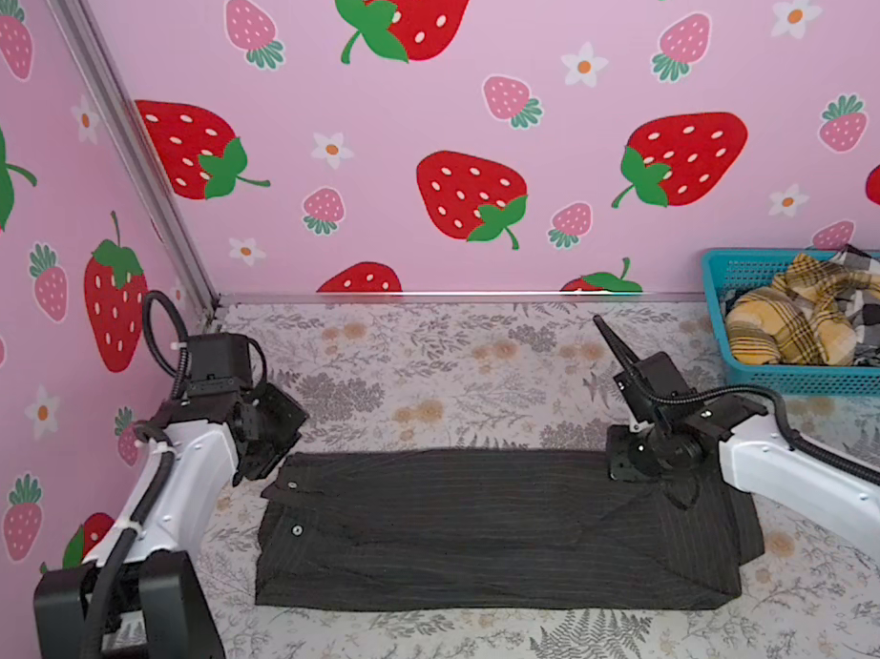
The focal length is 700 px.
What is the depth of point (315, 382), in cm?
112.3
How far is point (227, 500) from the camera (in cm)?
98.7
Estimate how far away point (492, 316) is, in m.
1.210
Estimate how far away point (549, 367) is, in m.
1.143
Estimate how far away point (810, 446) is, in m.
0.574
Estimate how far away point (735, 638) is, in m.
0.862
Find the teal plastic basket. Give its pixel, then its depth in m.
(790, 320), 1.060 m
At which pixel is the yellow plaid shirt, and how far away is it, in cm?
(802, 316), 107.3 cm
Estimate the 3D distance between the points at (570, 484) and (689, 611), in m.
0.224
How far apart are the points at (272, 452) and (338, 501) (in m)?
0.182
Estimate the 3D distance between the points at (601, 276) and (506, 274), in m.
0.170
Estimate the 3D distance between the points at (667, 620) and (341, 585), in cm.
42.2
